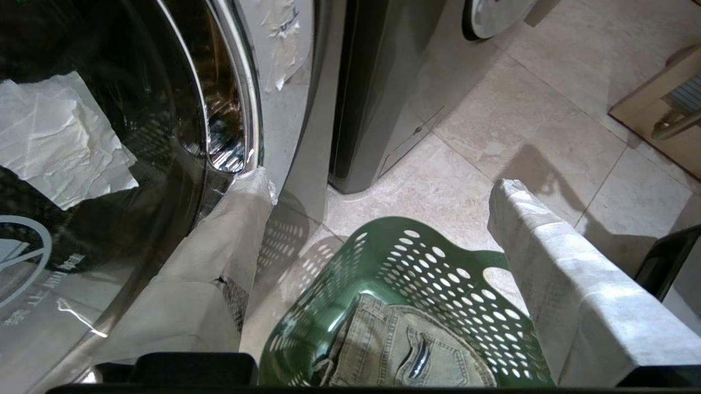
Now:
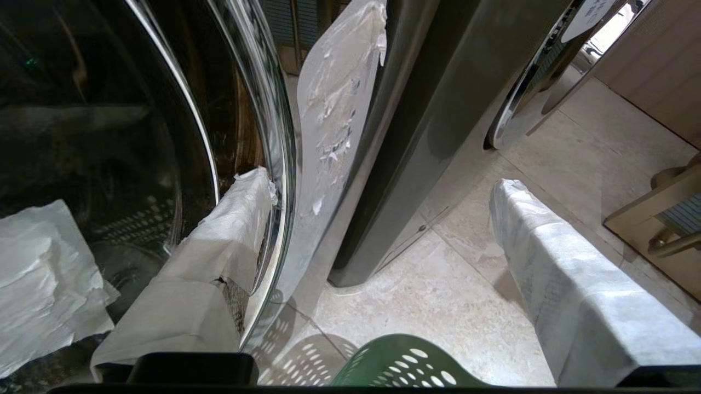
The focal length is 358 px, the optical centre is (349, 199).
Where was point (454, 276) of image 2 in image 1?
[456, 176]
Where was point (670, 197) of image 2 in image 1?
[678, 75]
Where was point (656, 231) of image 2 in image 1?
[662, 114]
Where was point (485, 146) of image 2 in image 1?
[467, 36]
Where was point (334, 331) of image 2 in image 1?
[345, 233]
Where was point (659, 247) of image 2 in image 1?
[662, 129]
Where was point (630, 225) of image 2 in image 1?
[635, 111]
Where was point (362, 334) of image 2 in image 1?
hidden
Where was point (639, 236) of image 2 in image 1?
[645, 121]
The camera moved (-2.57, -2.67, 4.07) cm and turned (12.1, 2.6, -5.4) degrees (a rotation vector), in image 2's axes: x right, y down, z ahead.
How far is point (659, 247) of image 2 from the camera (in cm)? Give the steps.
Same point in image 1: (662, 129)
Lens distortion: small
Without the rotation = (662, 129) rotated by (-12.1, -2.6, 5.4) degrees = (633, 234)
Parallax in x = 633 - 659 = -26 px
Pixels from centre = 633 - 349 = 284 px
Depth = (focal length * move right - pixels from centre * move ahead) / parallax = (358 * (-2.57) - 284 * 4.07) / (-26) = (-920.06 - 1155.88) / (-26) = -2075.94 / (-26) = 79.8 cm
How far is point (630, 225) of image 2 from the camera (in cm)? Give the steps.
Same point in image 1: (635, 111)
Lens distortion: small
Without the rotation = (635, 111) rotated by (-12.1, -2.6, 5.4) degrees = (607, 215)
Parallax in x = 607 - 630 = -23 px
Pixels from centre = 607 - 349 = 258 px
Depth = (focal length * move right - pixels from centre * move ahead) / parallax = (358 * (-2.57) - 258 * 4.07) / (-23) = (-920.06 - 1050.06) / (-23) = -1970.12 / (-23) = 85.7 cm
